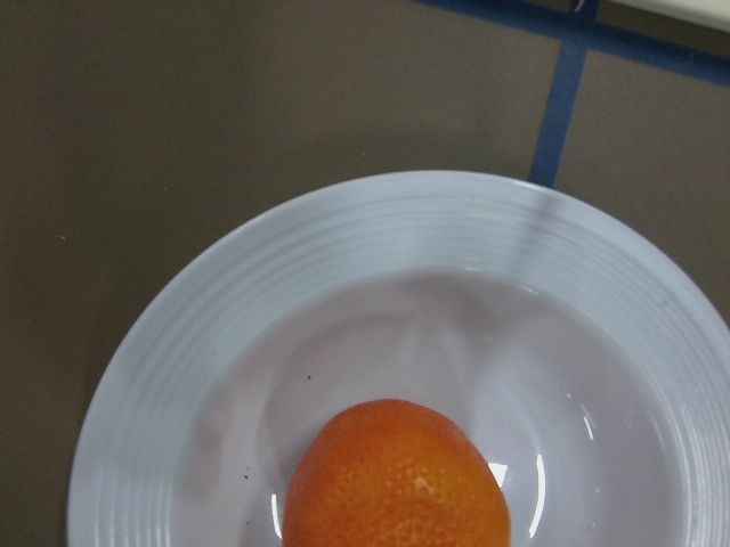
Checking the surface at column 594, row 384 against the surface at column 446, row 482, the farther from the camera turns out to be the surface at column 594, row 384.
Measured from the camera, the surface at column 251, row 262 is 154 mm away.
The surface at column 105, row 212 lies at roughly 186 mm from the camera.
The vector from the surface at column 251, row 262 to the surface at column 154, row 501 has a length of 77 mm.
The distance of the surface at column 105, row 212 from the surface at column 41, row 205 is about 22 mm.
